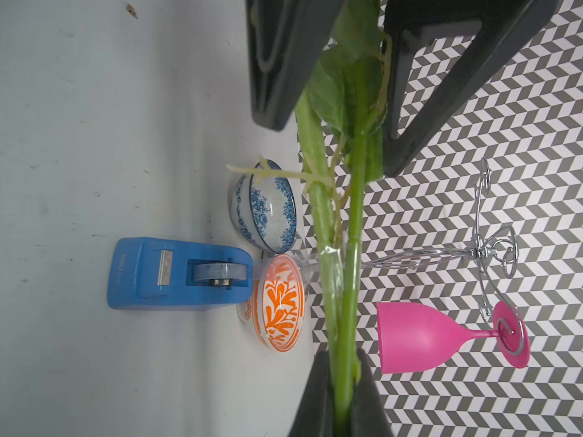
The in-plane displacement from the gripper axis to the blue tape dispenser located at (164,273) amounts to 13.4 cm left and 4.3 cm down.
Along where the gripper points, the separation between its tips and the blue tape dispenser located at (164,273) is 10.4 cm.
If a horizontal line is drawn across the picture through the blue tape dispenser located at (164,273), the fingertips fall below it.
